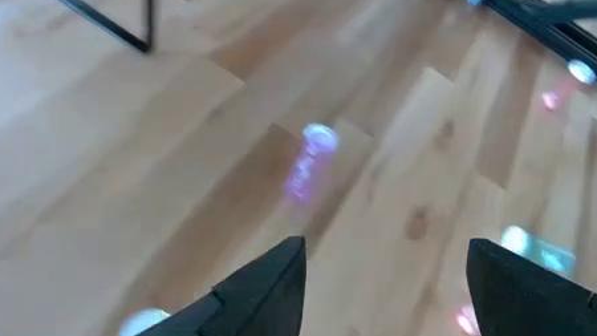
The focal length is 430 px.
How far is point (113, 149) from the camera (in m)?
0.303
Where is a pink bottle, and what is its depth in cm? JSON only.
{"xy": [319, 148], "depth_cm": 36.1}
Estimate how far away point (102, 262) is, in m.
0.264
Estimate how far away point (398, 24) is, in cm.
51.2
